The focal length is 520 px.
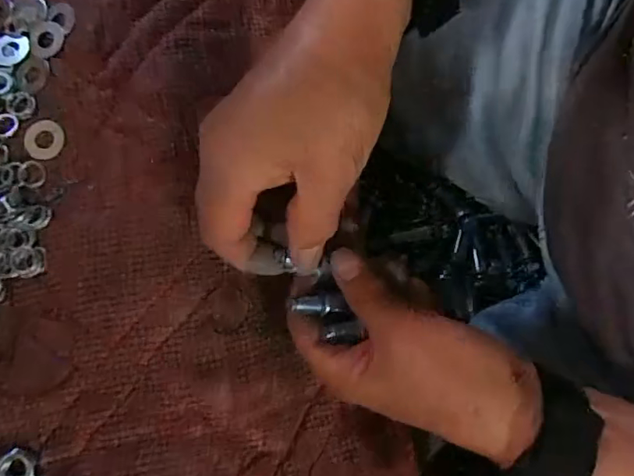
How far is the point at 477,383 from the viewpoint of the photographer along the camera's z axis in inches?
8.74

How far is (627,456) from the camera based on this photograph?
8.66 inches

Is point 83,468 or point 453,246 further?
point 453,246

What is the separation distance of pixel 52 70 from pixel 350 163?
7.42 inches

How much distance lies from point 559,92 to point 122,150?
0.28m

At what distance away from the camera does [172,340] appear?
257 millimetres

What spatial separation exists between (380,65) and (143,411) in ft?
0.62

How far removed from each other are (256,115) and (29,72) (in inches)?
6.53

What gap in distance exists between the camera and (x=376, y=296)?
24.4cm

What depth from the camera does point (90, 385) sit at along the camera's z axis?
0.805ft

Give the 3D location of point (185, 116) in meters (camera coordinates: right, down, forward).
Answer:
(-0.067, -0.062, 0.266)

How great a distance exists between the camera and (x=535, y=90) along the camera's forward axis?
0.36 meters

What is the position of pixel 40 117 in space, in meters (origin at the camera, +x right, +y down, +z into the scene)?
(-0.151, -0.066, 0.283)

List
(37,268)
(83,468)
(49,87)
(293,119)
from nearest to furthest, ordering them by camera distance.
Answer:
1. (293,119)
2. (83,468)
3. (37,268)
4. (49,87)

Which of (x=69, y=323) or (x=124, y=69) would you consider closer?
(x=69, y=323)

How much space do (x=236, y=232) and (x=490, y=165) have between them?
237 millimetres

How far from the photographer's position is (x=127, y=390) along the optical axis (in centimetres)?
24.7

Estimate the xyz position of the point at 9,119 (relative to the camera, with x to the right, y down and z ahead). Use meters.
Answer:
(-0.166, -0.064, 0.281)

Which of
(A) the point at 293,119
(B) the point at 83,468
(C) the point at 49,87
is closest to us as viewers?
(A) the point at 293,119

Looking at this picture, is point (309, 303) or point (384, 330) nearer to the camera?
point (384, 330)

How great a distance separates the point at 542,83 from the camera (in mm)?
359

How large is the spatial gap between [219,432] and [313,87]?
0.545 ft

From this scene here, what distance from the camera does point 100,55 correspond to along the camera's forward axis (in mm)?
290
